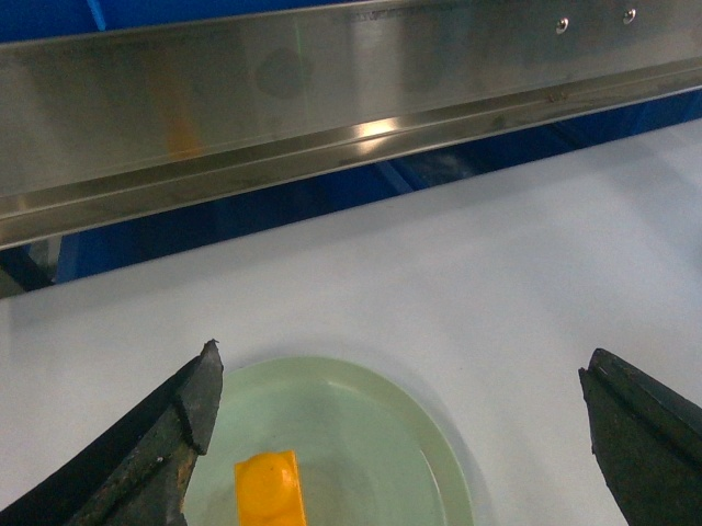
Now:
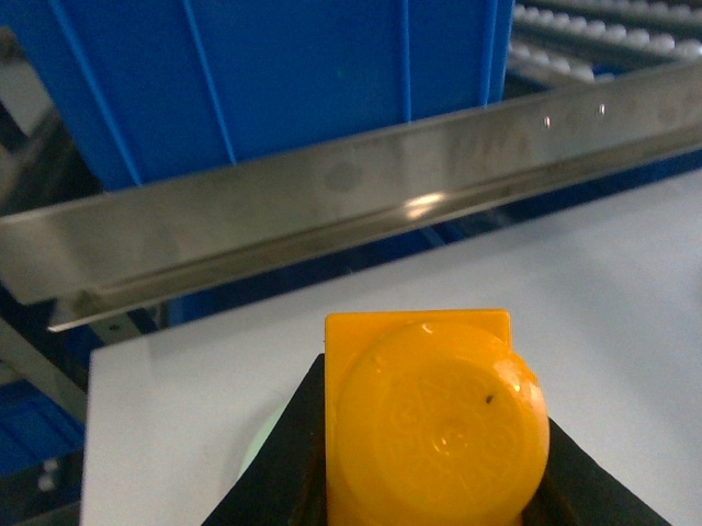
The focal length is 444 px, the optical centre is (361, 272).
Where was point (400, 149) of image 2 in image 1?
[368, 38]
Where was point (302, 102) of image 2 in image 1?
out of view
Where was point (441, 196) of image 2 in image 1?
[418, 119]
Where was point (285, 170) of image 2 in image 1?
[192, 52]
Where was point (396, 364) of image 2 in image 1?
moved
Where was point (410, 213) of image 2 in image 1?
[376, 140]
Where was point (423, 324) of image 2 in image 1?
moved
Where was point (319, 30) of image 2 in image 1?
out of view
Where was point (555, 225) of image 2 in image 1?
[545, 172]
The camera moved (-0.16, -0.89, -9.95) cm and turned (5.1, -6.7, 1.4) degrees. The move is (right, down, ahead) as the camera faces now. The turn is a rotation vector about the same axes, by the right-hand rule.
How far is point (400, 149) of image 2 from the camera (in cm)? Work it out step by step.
Match in image 1: (368, 38)
Lens distortion: small
With the camera's turn undone = (368, 38) rotated by (-5.1, 6.7, -1.4) degrees = (414, 84)
Shift in y = 84 − 149 = -65 px
Pixels from centre = 84 − 272 = -188 px
Depth = (focal length × move down − pixels from centre × move ahead) / shift = (444 × (-0.89) − (-188) × (-9.95)) / (-65) = (-395.16 − 1870.6) / (-65) = -2265.76 / (-65) = 34.9 cm
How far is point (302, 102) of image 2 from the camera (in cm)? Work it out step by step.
Match in image 1: out of view, so can't triangulate
Depth by eye ≈ 30.9 cm
